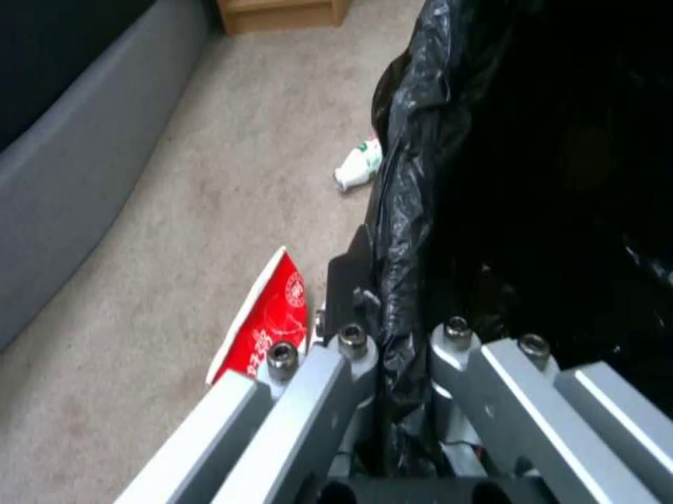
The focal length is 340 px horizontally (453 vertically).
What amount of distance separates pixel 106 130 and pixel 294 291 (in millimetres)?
504

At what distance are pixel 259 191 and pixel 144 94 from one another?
0.36 m

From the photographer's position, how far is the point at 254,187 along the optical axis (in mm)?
675

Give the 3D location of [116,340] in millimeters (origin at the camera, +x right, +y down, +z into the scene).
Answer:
(-348, 101, 538)

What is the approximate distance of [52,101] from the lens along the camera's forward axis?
59.6 cm

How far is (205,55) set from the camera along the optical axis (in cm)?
106.8

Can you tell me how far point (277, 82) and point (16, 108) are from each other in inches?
20.57

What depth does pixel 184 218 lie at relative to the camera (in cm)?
66.9

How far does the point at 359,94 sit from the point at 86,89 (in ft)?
1.77

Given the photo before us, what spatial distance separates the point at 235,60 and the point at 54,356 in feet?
2.42

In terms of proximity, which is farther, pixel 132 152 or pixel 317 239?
pixel 132 152

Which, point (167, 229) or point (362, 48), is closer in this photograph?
point (167, 229)

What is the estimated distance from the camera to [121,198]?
2.361 feet

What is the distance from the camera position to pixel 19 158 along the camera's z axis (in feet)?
1.76

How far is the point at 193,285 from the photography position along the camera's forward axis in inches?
22.41

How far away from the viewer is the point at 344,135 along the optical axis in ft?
2.31

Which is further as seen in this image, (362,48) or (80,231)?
(362,48)

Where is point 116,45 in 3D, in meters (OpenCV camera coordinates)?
(-0.462, -0.330, 0.709)

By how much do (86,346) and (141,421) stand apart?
0.18m

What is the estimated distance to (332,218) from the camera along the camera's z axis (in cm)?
58.6

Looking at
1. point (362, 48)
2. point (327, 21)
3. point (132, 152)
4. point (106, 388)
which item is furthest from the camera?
point (327, 21)

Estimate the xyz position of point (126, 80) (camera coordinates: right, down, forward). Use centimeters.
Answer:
(-44.8, -28.0, 72.4)

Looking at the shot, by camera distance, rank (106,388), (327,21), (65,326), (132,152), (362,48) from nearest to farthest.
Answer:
(106,388), (65,326), (132,152), (362,48), (327,21)
